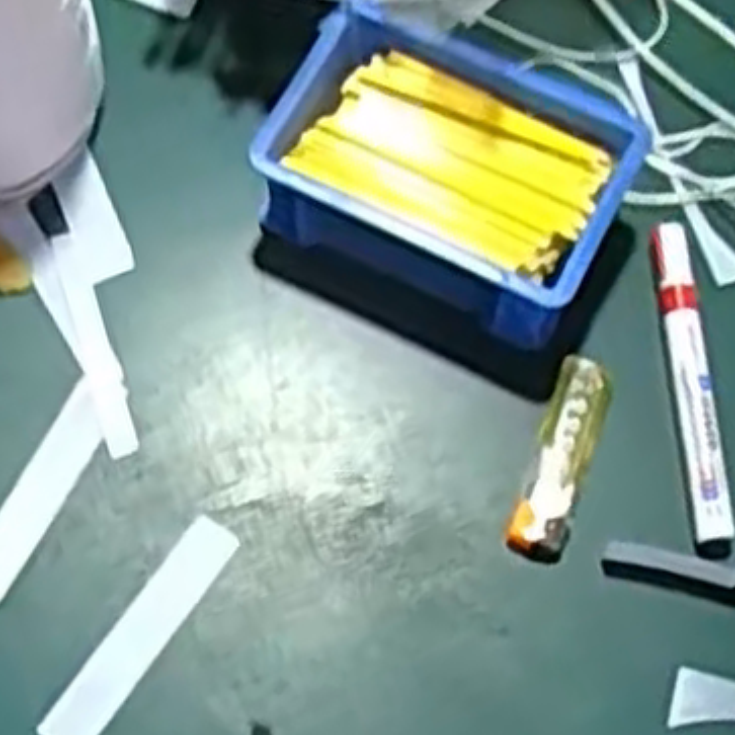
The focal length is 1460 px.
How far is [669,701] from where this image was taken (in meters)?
0.582

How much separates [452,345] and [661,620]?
0.149m

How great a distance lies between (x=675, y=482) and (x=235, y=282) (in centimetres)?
21.0

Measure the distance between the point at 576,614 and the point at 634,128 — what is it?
0.204 meters

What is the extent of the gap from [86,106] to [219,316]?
0.369 feet

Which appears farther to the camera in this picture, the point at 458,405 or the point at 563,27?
the point at 563,27

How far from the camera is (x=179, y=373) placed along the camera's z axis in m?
0.636

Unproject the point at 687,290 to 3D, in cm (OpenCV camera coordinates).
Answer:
(13.7, -3.2, 63.9)

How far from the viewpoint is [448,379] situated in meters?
0.642

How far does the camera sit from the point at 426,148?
2.095ft

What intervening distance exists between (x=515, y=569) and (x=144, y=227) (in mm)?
229

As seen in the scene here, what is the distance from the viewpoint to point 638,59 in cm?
70.0

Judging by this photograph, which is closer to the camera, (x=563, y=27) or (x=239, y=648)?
(x=239, y=648)

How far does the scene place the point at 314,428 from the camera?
62.5cm

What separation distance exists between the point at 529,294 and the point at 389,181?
8.2cm

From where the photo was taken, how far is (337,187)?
0.628 m

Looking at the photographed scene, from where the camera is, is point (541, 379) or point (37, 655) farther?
point (541, 379)

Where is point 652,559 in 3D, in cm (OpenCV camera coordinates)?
(11.6, 7.9, 59.8)

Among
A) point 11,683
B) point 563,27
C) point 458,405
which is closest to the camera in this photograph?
point 11,683

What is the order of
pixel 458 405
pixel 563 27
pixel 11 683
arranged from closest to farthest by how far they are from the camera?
pixel 11 683
pixel 458 405
pixel 563 27

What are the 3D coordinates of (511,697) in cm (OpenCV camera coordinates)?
(5.9, 13.4, 59.0)

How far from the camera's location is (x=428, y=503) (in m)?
0.617

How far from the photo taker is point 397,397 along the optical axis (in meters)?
0.635
